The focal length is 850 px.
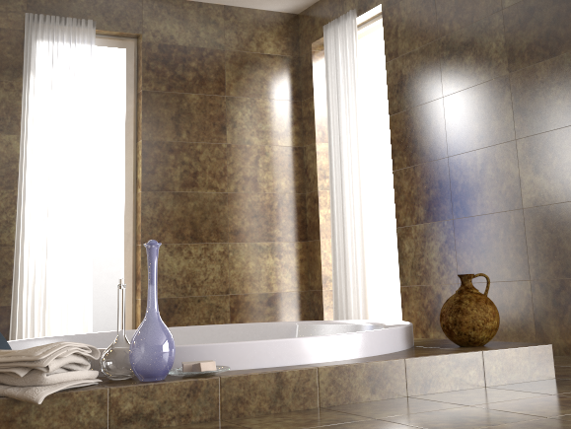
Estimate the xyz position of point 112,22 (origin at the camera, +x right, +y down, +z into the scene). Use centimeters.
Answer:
(-122, -136, 596)

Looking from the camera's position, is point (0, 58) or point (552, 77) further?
point (0, 58)

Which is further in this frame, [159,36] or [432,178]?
[159,36]

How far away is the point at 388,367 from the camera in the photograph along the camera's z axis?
9.68 ft

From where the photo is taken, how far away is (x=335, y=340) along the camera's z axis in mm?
3028

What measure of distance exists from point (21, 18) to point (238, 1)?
1567 millimetres

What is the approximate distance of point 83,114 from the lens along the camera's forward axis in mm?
5807

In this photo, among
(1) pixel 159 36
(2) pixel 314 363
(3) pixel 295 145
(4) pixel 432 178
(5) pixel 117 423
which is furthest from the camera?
(3) pixel 295 145

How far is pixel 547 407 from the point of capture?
8.37ft

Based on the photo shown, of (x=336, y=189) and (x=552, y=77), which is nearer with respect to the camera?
(x=552, y=77)

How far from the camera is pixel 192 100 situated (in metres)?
6.18

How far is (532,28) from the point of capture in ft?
13.9

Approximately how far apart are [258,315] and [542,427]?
13.5 ft

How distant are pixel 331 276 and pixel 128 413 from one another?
3.84 metres

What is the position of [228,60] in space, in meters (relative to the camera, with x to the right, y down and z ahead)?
(-0.43, -1.15, 6.33)

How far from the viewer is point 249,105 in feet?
20.9

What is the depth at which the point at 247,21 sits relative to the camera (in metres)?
6.43

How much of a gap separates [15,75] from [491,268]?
130 inches

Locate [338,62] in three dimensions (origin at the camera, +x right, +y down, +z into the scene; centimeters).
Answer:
(38, -108, 597)

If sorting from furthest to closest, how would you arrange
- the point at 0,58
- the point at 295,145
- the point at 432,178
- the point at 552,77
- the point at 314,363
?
the point at 295,145 → the point at 0,58 → the point at 432,178 → the point at 552,77 → the point at 314,363

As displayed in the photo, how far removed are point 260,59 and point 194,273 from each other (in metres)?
1.68

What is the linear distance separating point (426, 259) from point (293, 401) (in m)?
2.49

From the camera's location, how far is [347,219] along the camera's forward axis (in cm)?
588
